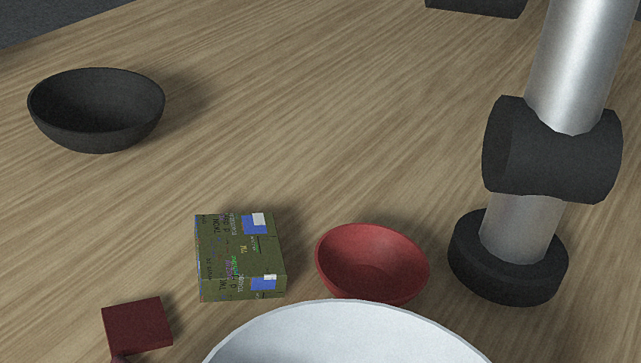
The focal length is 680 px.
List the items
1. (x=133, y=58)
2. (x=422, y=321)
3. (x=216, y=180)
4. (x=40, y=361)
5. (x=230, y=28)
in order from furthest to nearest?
(x=230, y=28) > (x=133, y=58) > (x=216, y=180) > (x=40, y=361) > (x=422, y=321)

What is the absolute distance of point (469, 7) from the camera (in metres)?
0.67

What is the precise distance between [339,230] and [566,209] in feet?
0.93

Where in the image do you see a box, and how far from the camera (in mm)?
(239,257), 588 mm

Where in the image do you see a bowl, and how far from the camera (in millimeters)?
(97, 109), 780 millimeters

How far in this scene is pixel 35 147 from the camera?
2.369 ft

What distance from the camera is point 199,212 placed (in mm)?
672

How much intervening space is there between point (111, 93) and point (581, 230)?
54.3 cm

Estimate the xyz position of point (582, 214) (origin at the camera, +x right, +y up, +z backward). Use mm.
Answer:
(288, -36, -751)

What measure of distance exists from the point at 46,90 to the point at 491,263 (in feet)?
1.64

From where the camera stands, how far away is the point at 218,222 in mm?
621

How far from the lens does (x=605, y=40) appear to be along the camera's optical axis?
1.661ft

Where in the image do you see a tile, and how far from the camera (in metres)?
(136, 327), 0.538 metres

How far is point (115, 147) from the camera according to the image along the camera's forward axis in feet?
2.29

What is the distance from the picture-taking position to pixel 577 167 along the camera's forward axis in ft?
1.78

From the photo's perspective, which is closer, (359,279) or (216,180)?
(359,279)

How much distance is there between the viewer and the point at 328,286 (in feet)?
1.88

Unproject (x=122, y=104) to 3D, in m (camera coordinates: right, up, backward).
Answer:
(-0.226, 0.088, -0.784)

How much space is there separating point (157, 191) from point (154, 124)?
0.07m

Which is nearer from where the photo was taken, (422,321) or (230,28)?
(422,321)
